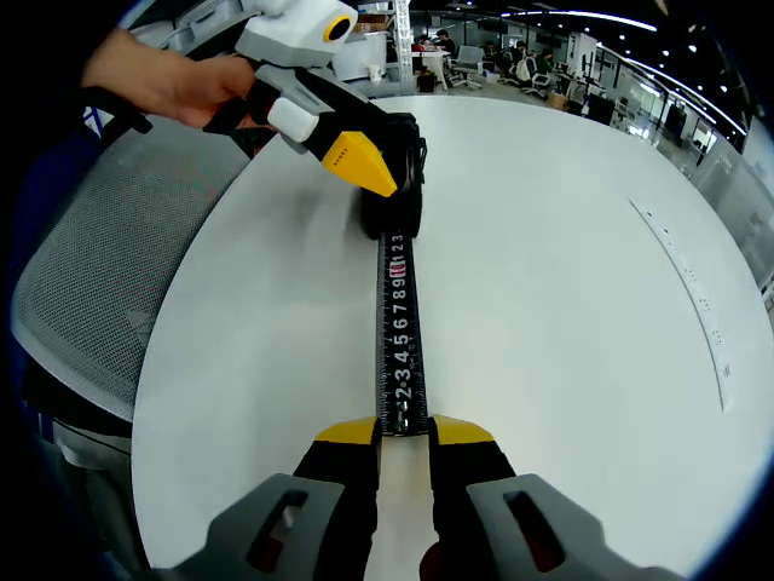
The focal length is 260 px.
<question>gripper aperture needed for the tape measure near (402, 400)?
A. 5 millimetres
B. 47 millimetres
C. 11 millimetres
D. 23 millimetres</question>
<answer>D.</answer>
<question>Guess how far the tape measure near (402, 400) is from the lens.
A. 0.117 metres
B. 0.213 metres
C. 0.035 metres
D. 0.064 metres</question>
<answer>A.</answer>
